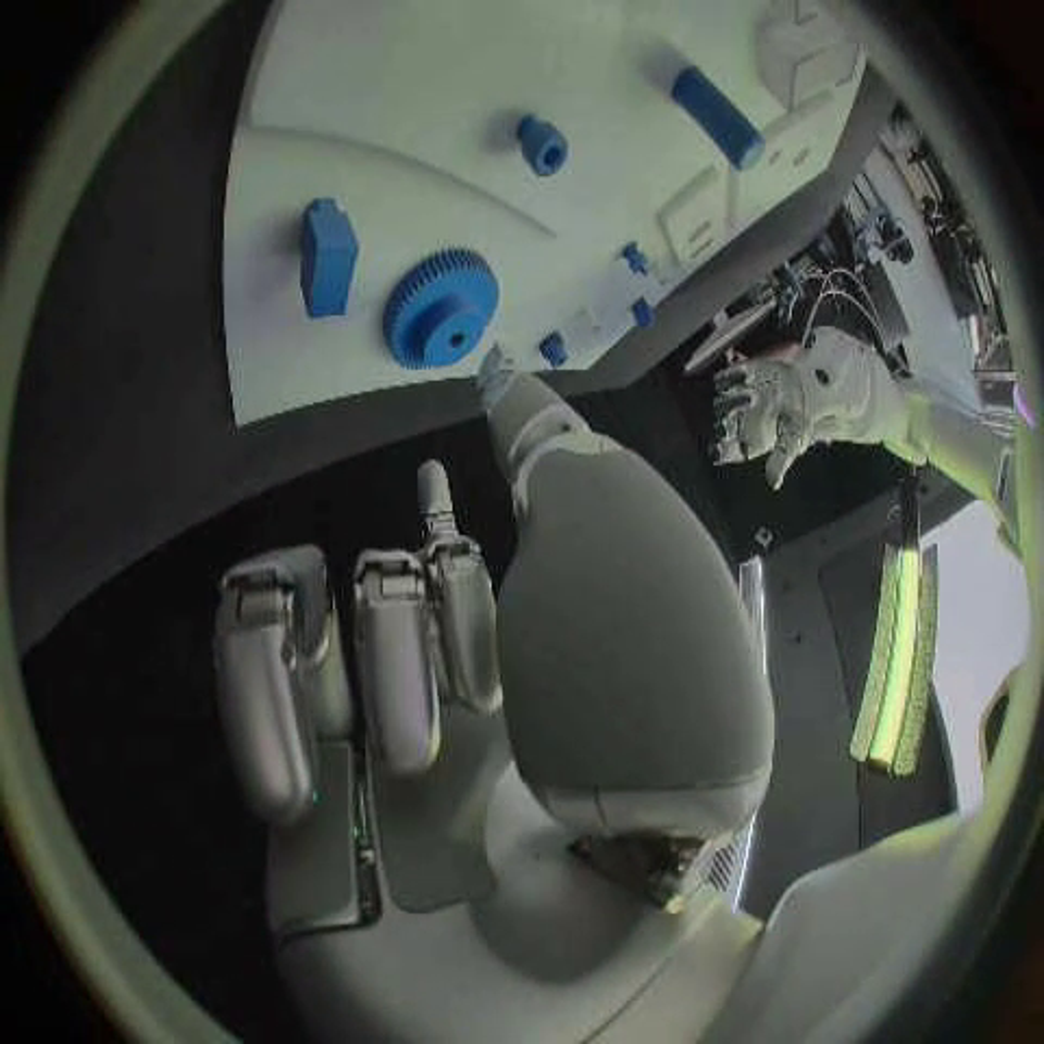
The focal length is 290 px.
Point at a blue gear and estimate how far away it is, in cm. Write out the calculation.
Location: (444, 305)
Edge pixels: (395, 355), (486, 264)
Apparent size = √((486 - 395)² + (355 - 264)²) = 129 px
Real size ≈ 5.5 cm
Depth = focal length · real size / apparent size = 290 · 5.5 / 129 = 12.4 cm
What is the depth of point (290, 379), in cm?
10.8
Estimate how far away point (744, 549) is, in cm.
227.5
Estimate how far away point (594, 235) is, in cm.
14.2
